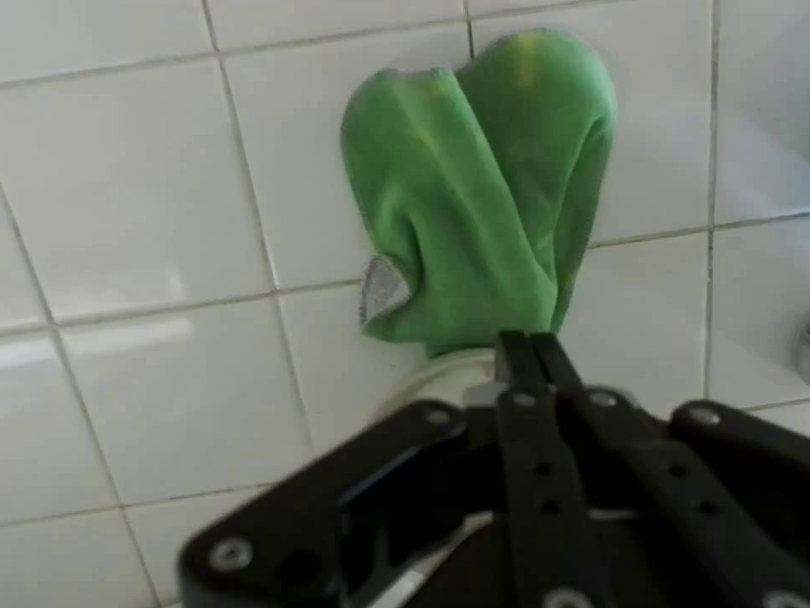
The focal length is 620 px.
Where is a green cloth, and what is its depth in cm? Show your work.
Location: (480, 219)
Endpoints: (357, 208), (603, 179)
Apparent size = √((603 - 357)² + (208 - 179)²) = 248 px
Physical size ≈ 11.7 cm
Depth = focal length · physical size / apparent size = 620 · 11.7 / 248 = 29.2 cm
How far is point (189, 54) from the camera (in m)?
0.27
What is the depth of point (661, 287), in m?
0.32
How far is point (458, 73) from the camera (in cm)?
27.8
